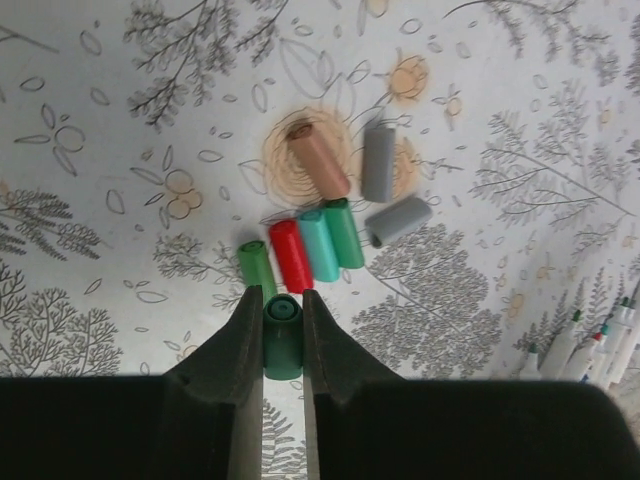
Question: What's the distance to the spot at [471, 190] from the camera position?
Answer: About 8.7 inches.

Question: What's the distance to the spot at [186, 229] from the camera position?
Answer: About 6.2 inches.

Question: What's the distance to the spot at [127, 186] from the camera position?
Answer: About 5.6 inches.

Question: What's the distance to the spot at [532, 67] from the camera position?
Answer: About 8.5 inches.

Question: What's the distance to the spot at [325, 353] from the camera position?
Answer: About 3.5 inches.

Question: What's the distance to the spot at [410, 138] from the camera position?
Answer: About 7.6 inches.

